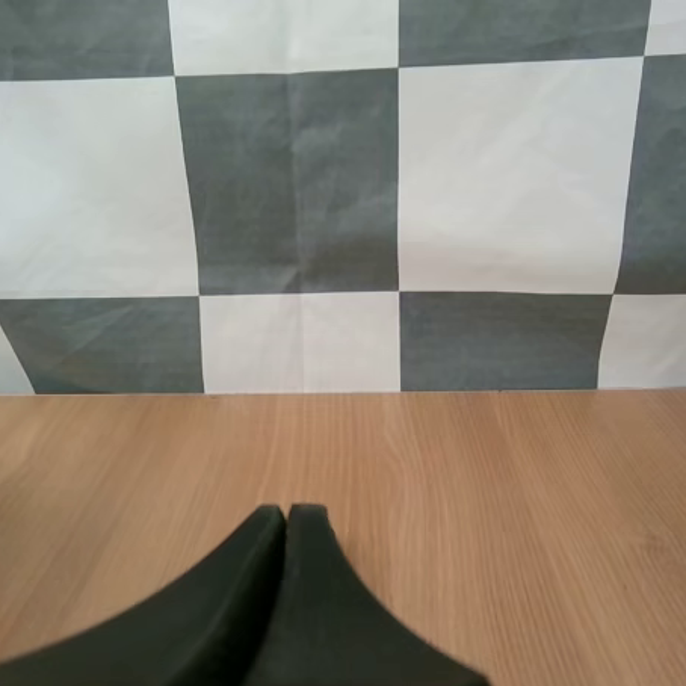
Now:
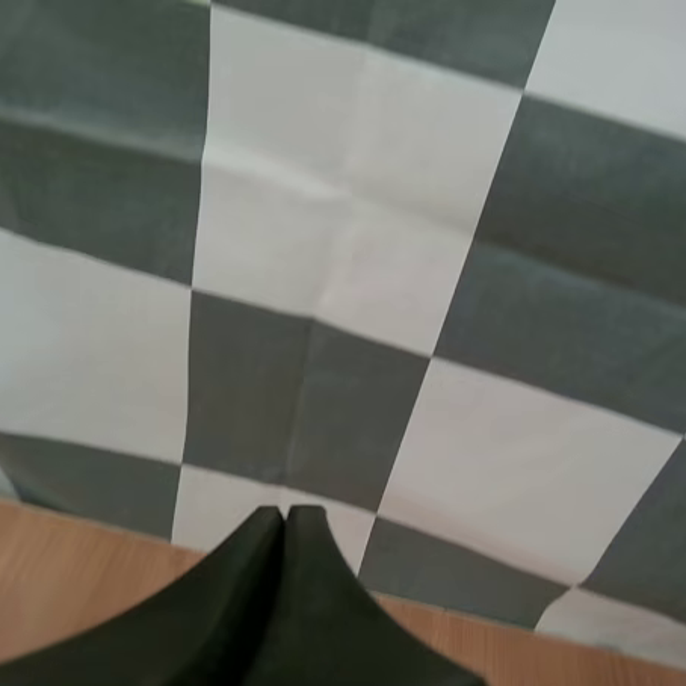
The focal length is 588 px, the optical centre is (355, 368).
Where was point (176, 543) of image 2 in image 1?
[208, 392]
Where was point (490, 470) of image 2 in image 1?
[488, 179]
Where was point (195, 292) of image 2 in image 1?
[178, 79]
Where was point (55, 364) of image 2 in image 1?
[62, 213]
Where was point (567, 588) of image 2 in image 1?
[608, 305]
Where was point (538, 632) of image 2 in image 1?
[602, 389]
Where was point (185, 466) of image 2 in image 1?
[203, 297]
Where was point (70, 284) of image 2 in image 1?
[66, 115]
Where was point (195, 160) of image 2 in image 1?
out of view
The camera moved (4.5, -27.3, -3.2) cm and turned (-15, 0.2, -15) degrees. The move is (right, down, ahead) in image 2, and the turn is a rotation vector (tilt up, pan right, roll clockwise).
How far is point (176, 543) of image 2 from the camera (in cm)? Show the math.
In image 1: (208, 392)
Lens distortion: small
Corrected for the turn = (208, 392) rotated by (15, -0.2, 15) degrees = (220, 196)
Shift in y = 196 − 543 = -347 px
Pixels from centre = 196 − 368 = -172 px
Depth = (focal length × move down − pixels from centre × move ahead) / shift = (588 × (-27.3) − (-172) × (-3.2)) / (-347) = (-16052.4 − 550.4) / (-347) = -16602.8 / (-347) = 47.8 cm
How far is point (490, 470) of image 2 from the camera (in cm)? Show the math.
In image 1: (488, 179)
Lens distortion: small
Corrected for the turn = (488, 179) rotated by (15, -0.2, 15) degrees = (573, 40)
Shift in y = 40 − 470 = -430 px
Pixels from centre = 40 − 368 = -328 px
Depth = (focal length × move down − pixels from centre × move ahead) / shift = (588 × (-27.3) − (-328) × (-3.2)) / (-430) = (-16052.4 − 1049.6) / (-430) = -17102 / (-430) = 39.8 cm
